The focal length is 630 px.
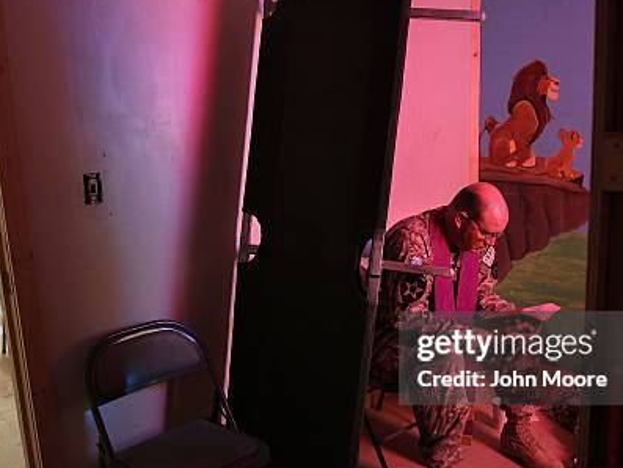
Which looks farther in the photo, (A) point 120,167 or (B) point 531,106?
(B) point 531,106

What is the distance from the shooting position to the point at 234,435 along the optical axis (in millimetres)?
2095

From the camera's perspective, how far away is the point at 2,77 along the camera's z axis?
5.96 feet

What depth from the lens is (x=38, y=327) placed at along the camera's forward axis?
6.46 feet

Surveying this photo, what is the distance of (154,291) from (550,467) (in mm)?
1733

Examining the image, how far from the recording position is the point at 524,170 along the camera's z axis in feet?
10.7

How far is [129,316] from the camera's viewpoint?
87.3 inches

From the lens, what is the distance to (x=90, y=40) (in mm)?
2010

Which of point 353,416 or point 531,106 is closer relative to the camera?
point 353,416

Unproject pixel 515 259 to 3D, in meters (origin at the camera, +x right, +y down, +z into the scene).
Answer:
(1.10, 0.14, 3.37)

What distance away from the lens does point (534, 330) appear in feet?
8.89

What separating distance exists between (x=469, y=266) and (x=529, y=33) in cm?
135

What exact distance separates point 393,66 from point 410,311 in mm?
963

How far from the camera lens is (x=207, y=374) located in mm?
2490

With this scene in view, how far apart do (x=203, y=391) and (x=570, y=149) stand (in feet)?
6.82

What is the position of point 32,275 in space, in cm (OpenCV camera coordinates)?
(-87, 13, 194)

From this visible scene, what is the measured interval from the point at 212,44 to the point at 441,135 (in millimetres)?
1493

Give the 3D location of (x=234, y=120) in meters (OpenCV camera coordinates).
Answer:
(-0.29, -0.43, 2.41)

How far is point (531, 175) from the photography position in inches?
128

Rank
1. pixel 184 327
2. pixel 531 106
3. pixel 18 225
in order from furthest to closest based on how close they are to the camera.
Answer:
pixel 531 106 > pixel 184 327 > pixel 18 225

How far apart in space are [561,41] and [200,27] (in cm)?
179

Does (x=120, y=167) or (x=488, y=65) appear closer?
(x=120, y=167)

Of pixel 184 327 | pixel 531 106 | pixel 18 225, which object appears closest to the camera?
pixel 18 225
